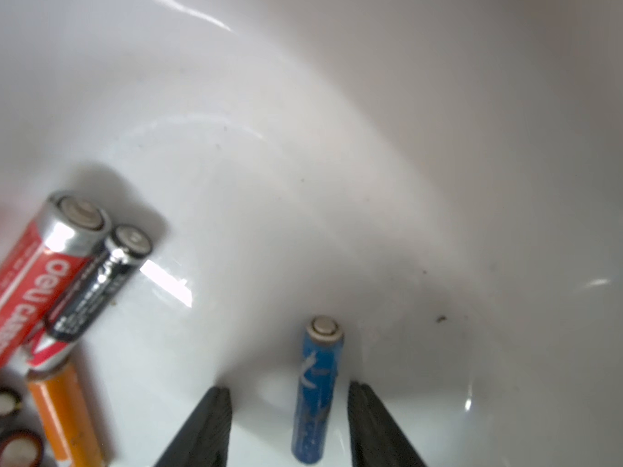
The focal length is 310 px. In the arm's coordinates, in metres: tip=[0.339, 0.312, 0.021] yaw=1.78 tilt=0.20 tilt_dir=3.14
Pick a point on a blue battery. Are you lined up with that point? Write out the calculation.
Blue battery: pixel (315, 390)
Spot straight below the gripper: (292, 401)
Offset right in the image ≈ 0.005 m
Offset up in the image ≈ 0.011 m
Image right, in the arm's axes = (cos(yaw), sin(yaw)) = (cos(1.78), sin(1.78)) = (-0.208, 0.978)
Image up, in the arm's axes = (-sin(yaw), cos(yaw)) = (-0.978, -0.208)
Move = offset right · image right + offset up · image up = 0.005 · (-0.208, 0.978) + 0.011 · (-0.978, -0.208) = (-0.012, 0.003) m
Goal = tip + move = (0.339, 0.312) + (-0.012, 0.003) = (0.327, 0.315) m
Length of the move = √((-0.012)² + 0.003²) = 0.012 m
Lined up (within 0.02 m)? 0.012 < 0.02, so yes
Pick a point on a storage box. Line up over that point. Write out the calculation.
Storage box: pixel (427, 167)
Spot straight below the gripper: (292, 401)
Offset right in the image ≈ 0.035 m
Offset up in the image ≈ 0.066 m
Image right, in the arm's axes = (cos(yaw), sin(yaw)) = (cos(1.78), sin(1.78)) = (-0.208, 0.978)
Image up, in the arm's axes = (-sin(yaw), cos(yaw)) = (-0.978, -0.208)
Move = offset right · image right + offset up · image up = 0.035 · (-0.208, 0.978) + 0.066 · (-0.978, -0.208) = (-0.072, 0.021) m
Goal = tip + move = (0.339, 0.312) + (-0.072, 0.021) = (0.267, 0.333) m
Length of the move = √((-0.072)² + 0.021²) = 0.075 m
Lined up before the move (within 0.02 m)? 0.075 ≥ 0.02, so no
